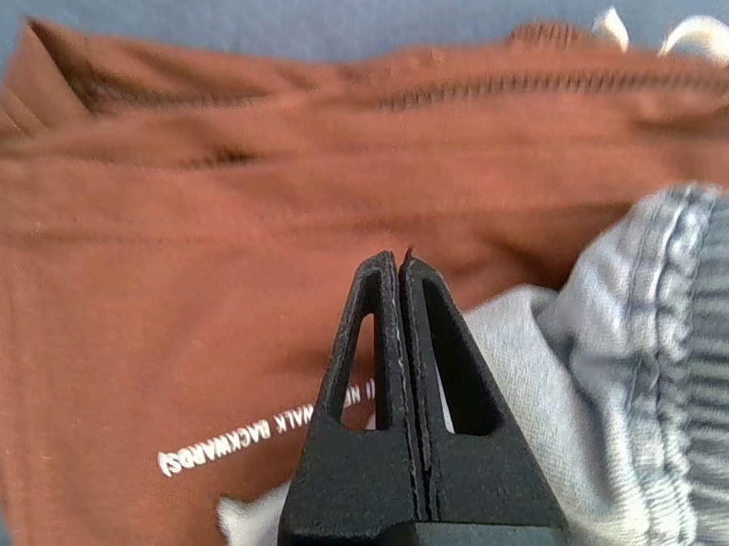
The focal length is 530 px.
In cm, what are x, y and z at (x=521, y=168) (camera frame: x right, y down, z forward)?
(5.3, -3.5, 18.0)

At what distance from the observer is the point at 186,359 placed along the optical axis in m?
0.155

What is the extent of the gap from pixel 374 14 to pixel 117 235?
13.4 centimetres

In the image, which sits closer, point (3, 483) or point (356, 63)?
point (3, 483)

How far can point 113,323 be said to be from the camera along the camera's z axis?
156 millimetres

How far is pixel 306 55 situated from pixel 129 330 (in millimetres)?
118

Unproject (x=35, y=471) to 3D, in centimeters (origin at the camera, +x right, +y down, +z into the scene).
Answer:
(-9.5, 5.8, 14.6)

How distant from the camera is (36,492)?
0.477ft

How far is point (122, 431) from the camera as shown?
0.495ft

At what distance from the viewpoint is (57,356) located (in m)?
0.152

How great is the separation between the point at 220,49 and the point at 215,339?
10.7 centimetres

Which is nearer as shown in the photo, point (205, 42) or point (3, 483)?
point (3, 483)

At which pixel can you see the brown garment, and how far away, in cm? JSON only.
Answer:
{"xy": [155, 296], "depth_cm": 16.0}

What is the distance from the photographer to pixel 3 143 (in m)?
0.158

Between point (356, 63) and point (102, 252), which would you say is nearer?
point (102, 252)

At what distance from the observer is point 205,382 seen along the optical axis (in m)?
0.154

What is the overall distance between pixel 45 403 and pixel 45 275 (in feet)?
0.125

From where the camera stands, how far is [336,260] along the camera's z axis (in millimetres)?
168
